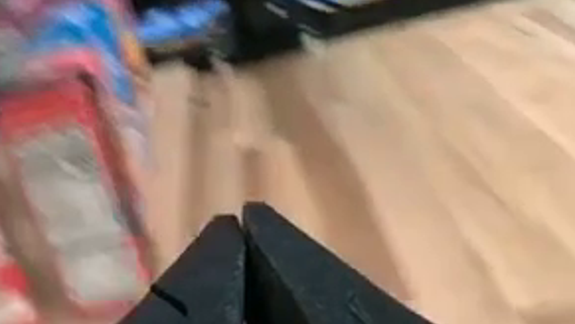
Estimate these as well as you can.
<question>The point at 388,113 from the point at 83,141, distance (centimetres)? Leave out the unit.</question>
<answer>34.2</answer>
<question>whats closer to the camera the point at 83,141 or the point at 398,293</question>
<answer>point at 83,141</answer>
<question>The point at 83,182 — depth (centimetres)? Leave out the unit.</question>
<answer>28.6</answer>
<question>What is the true 3D distance from the point at 83,182 to the point at 28,212 (centimetres)? Leave out the unit.</question>
<answer>5.3</answer>
<question>Estimate depth: the point at 410,32. I need it in centimetres. Leave out the unit.</question>
<answer>73.7</answer>
<question>Guess how far the point at 528,243 is from the lens. I need it in centimetres. Leave out the unit.</question>
<answer>39.3</answer>
<question>depth of the point at 388,113
I need it in centimetres. Leave out the unit.</question>
<answer>56.9</answer>
